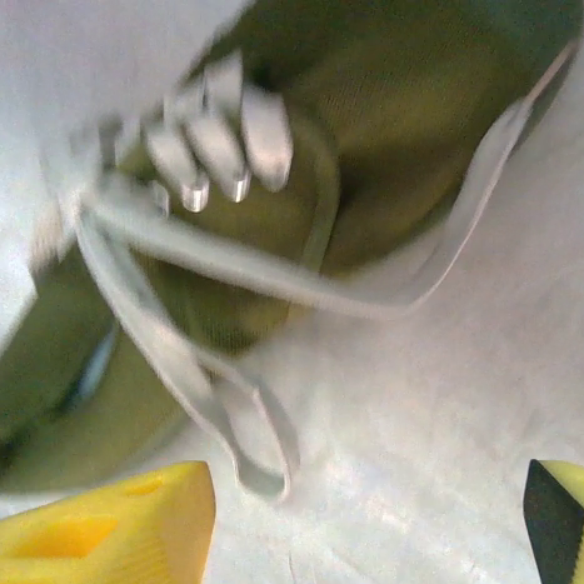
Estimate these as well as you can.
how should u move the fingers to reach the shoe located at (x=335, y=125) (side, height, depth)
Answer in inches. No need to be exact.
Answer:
That's 0 inches to the left, 2 inches up and 3 inches forward.
